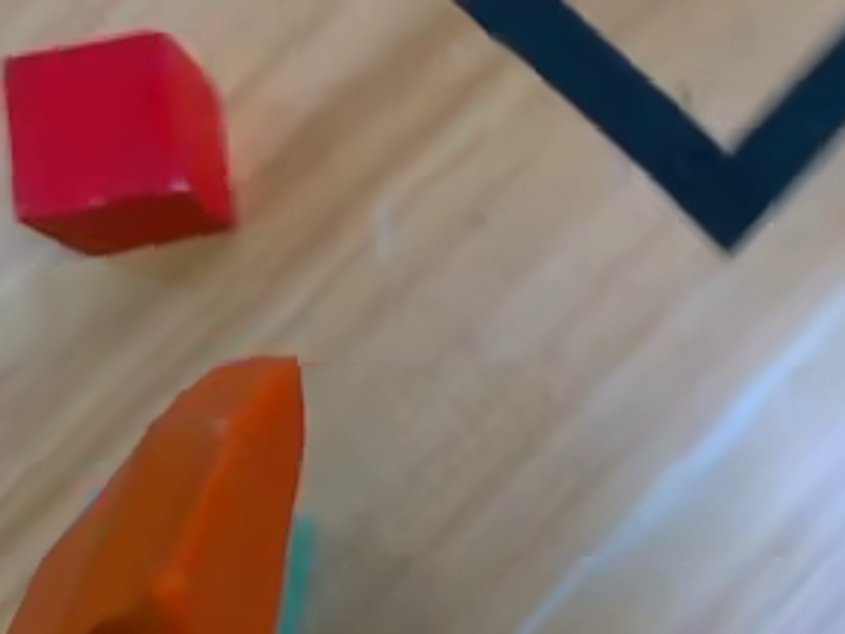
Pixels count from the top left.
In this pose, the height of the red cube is 40 mm.
